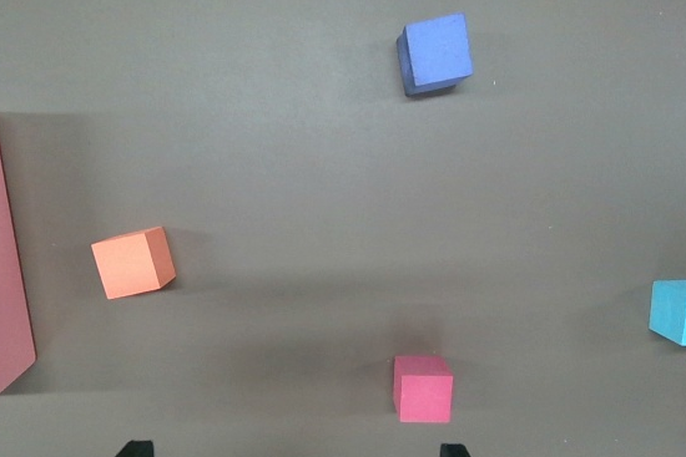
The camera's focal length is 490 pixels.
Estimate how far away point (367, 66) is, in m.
0.529
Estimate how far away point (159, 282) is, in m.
0.520
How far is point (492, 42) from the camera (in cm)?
52.5
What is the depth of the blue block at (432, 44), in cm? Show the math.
True size ≈ 6.4 cm
Endpoints: (428, 20), (441, 87)
Size in pixels = √((441 - 428)² + (87 - 20)²) = 68 px
Depth = focal length · true size / size in pixels = 490 · 6.4 / 68 = 46.1 cm
